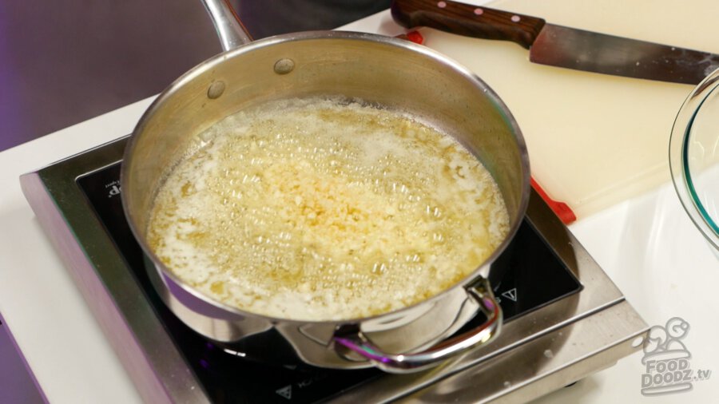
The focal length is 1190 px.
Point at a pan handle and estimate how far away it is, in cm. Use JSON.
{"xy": [437, 350], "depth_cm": 70.4}
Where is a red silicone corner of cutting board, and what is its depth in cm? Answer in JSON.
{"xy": [555, 204], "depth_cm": 90.6}
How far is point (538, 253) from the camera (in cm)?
84.2
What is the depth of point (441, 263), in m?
0.81
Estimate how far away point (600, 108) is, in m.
0.99
